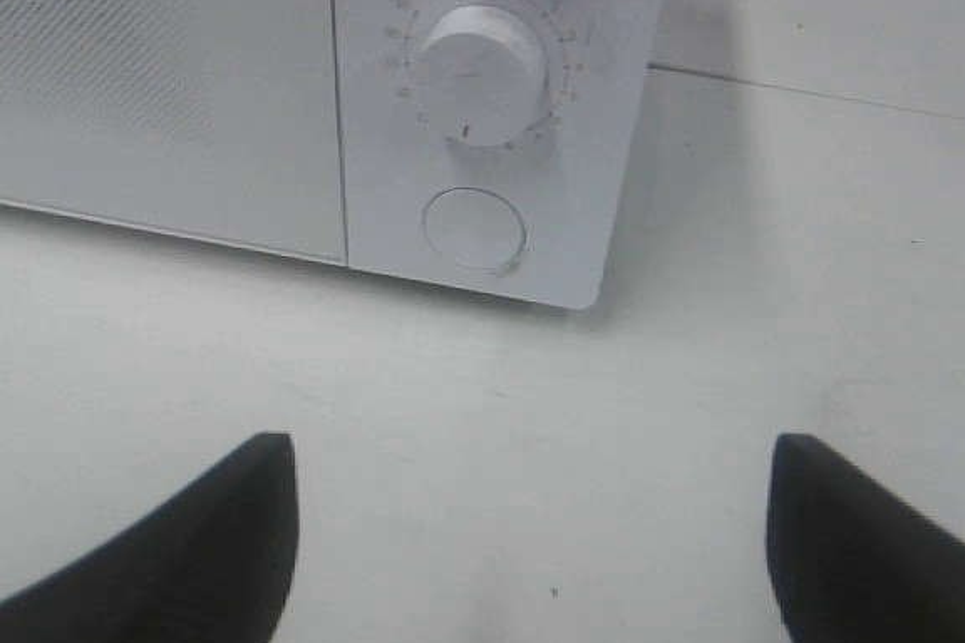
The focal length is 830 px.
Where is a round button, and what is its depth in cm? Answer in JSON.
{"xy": [473, 230], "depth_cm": 28.8}
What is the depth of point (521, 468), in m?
0.269
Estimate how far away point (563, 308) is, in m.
0.332
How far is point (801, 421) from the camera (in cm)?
30.1
